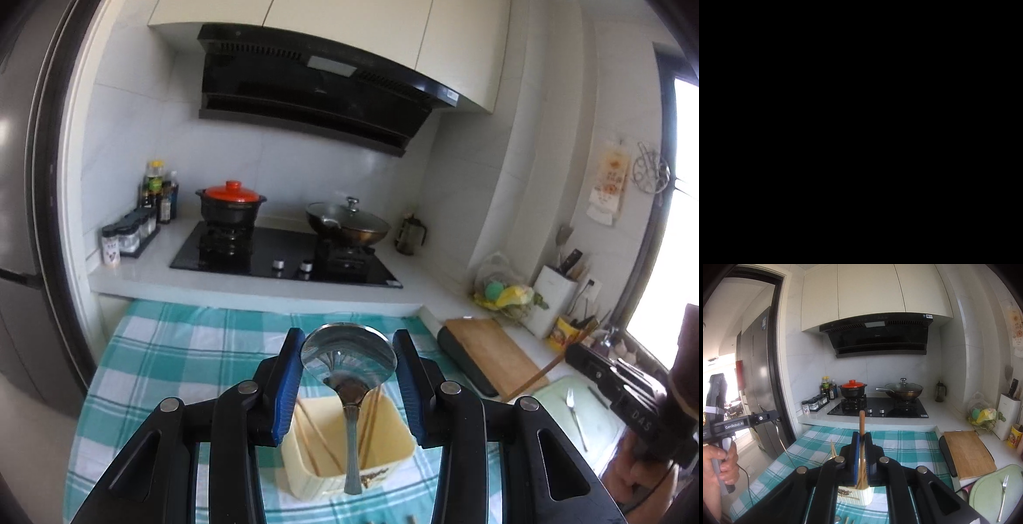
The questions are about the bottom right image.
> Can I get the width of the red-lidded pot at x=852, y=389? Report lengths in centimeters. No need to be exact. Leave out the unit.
20
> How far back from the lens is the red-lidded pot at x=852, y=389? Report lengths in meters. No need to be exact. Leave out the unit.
0.96
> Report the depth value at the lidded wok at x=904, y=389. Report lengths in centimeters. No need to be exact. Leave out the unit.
83
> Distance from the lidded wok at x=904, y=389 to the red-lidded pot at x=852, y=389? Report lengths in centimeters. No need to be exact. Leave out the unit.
40
